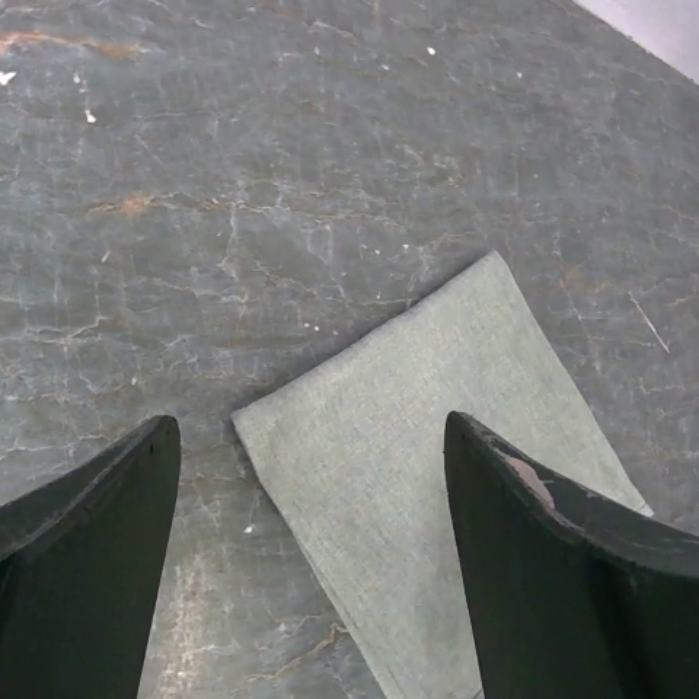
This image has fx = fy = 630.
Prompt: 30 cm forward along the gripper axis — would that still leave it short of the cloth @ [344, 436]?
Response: no

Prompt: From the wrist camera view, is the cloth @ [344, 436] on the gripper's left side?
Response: no

